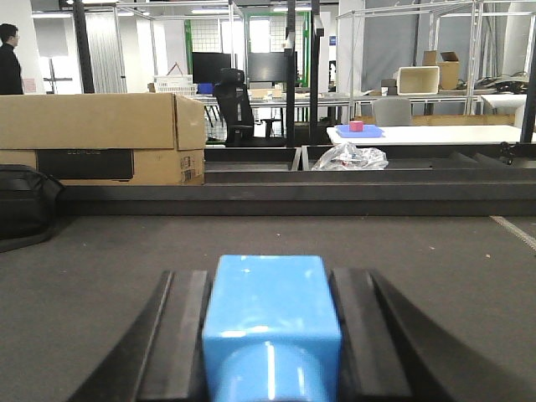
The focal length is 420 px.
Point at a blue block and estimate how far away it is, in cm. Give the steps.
Position in the image: (272, 337)
Edges: (203, 328), (339, 328)
Apparent size = 339 - 203 = 136 px
True size ≈ 2.7 cm
Depth = focal length * true size / apparent size = 420 * 2.7 / 136 = 8.3 cm
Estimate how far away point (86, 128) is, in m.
0.97
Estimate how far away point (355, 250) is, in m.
0.78
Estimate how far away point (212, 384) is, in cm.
8.1
